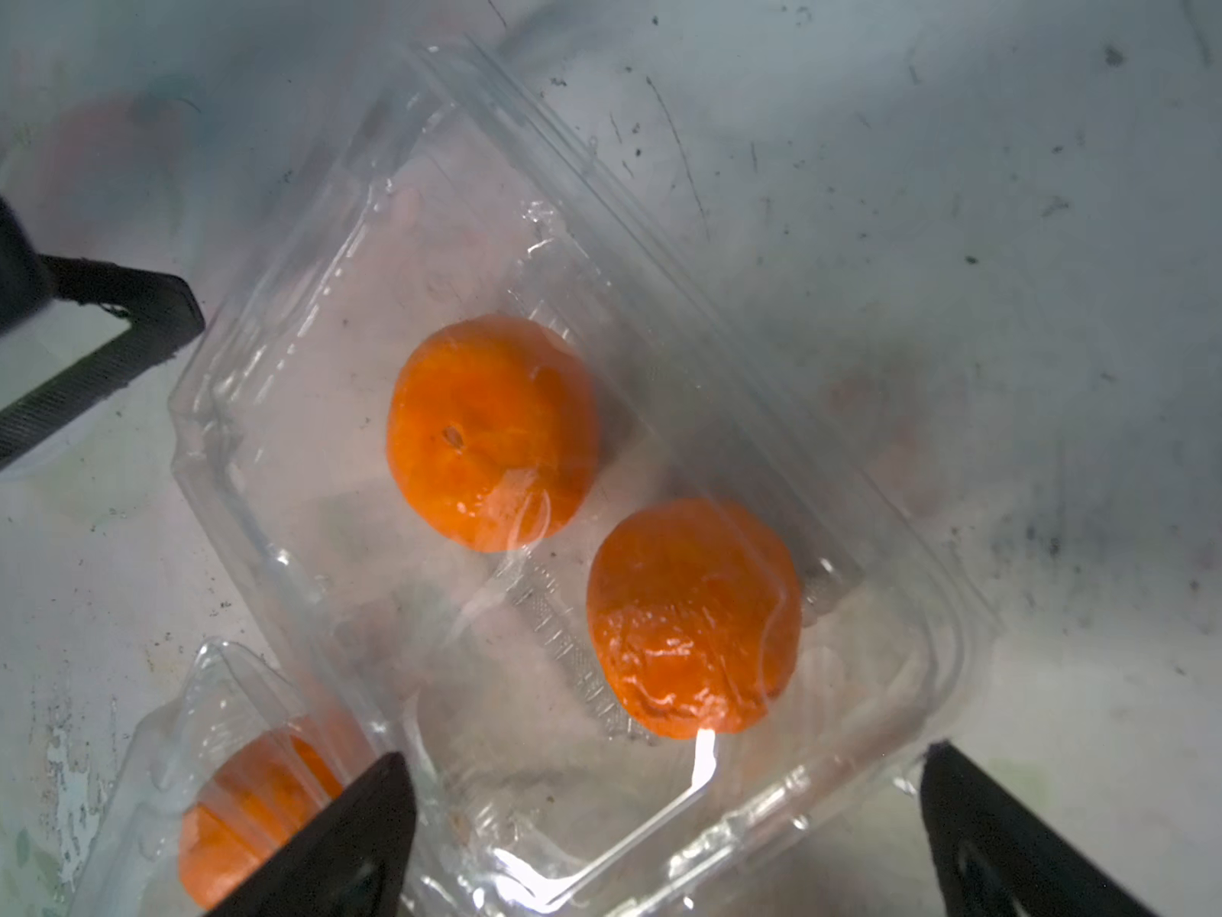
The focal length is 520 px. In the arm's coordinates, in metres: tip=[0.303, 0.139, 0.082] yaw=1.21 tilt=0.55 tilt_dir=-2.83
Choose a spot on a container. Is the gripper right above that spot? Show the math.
Container: at (465, 215)
Spot straight below the gripper: (694, 706)
Gap right in the picture ≈ -0.102 m
Gap up in the picture ≈ 0.136 m
Picture right, in the arm's axes = (cos(yaw), sin(yaw)) = (cos(1.21), sin(1.21)) = (0.353, 0.936)
Picture up, in the arm's axes = (-sin(yaw), cos(yaw)) = (-0.936, 0.353)
Move = gap right × picture right + gap up × picture up = -0.102 × (0.353, 0.936) + 0.136 × (-0.936, 0.353) = (-0.163, -0.047) m
Goal = tip + move = (0.303, 0.139) + (-0.163, -0.047) = (0.140, 0.092) m
Length of the move = √((-0.163)² + (-0.047)²) = 0.170 m
Lined up (within 0.02 m)? 0.170 ≥ 0.02, so no
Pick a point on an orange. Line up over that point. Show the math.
Orange: at (490, 425)
Spot straight below the gripper: (694, 706)
Gap right in the picture ≈ -0.055 m
Gap up in the picture ≈ 0.061 m
Picture right, in the arm's axes = (cos(yaw), sin(yaw)) = (cos(1.21), sin(1.21)) = (0.353, 0.936)
Picture up, in the arm's axes = (-sin(yaw), cos(yaw)) = (-0.936, 0.353)
Move = gap right × picture right + gap up × picture up = -0.055 × (0.353, 0.936) + 0.061 × (-0.936, 0.353) = (-0.077, -0.030) m
Goal = tip + move = (0.303, 0.139) + (-0.077, -0.030) = (0.226, 0.109) m
Length of the move = √((-0.077)² + (-0.030)²) = 0.083 m
Already lined up (within 0.02 m)? 0.083 ≥ 0.02, so no
